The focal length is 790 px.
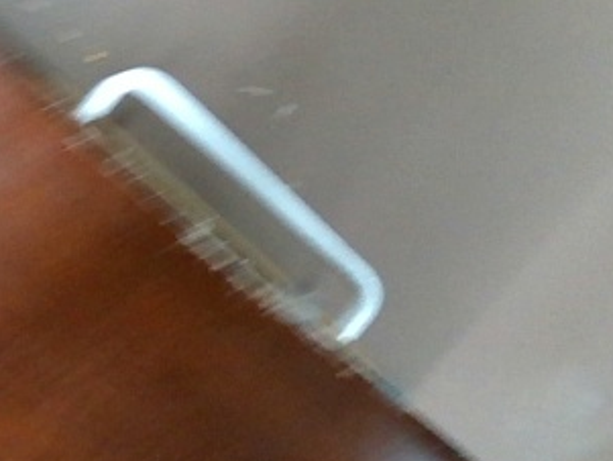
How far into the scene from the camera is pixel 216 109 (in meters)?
0.494

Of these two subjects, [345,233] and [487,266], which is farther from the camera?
[487,266]

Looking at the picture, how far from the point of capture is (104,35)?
0.458 metres

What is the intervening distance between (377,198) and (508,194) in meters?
0.101

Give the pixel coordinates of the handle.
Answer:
[261,178]

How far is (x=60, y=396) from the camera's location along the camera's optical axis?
28.1 cm

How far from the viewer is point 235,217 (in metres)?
0.514

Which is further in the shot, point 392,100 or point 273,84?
point 392,100

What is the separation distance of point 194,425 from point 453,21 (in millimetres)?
347

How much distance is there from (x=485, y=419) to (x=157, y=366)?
0.391 meters

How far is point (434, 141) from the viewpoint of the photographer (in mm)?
556

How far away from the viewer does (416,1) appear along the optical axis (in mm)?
529

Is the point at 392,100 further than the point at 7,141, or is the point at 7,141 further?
the point at 392,100

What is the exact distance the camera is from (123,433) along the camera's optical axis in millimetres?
294

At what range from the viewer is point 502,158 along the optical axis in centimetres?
57.8

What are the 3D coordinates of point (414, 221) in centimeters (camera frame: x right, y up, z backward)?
(7.2, 0.6, -56.4)

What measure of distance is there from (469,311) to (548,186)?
10.4 cm

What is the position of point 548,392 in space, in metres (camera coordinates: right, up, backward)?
(0.184, -0.126, -0.639)
